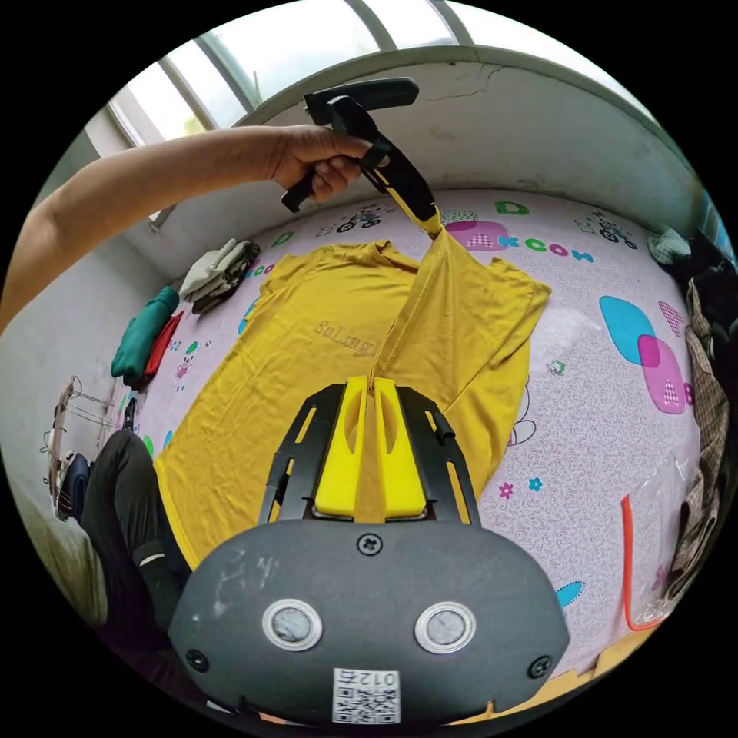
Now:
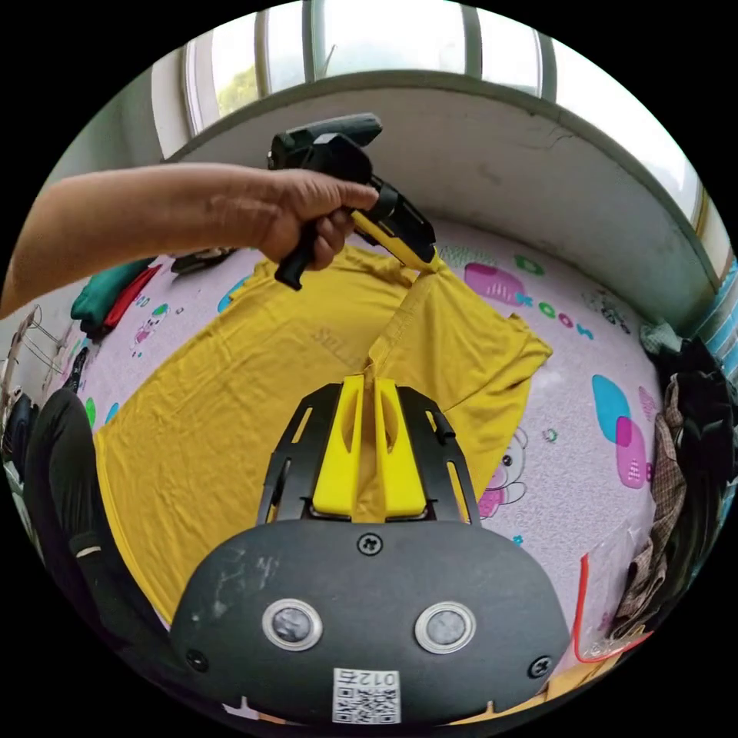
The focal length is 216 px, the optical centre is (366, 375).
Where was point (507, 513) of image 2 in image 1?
[518, 454]
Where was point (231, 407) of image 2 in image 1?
[260, 404]
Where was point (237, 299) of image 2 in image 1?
[250, 319]
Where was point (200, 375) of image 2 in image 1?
[234, 387]
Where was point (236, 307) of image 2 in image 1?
[251, 326]
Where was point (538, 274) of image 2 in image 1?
[522, 213]
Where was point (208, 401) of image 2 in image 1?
[243, 405]
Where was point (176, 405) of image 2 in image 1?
[219, 416]
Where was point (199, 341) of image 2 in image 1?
[229, 361]
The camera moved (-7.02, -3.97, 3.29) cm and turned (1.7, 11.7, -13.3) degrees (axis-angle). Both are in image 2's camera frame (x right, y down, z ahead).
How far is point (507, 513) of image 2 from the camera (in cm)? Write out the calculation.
Same point in image 1: (518, 454)
Lens distortion: too large to triangulate
Depth ≈ 20.7 cm
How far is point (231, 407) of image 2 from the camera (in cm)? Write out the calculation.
Same point in image 1: (260, 404)
Lens distortion: too large to triangulate
Depth ≈ 29.1 cm
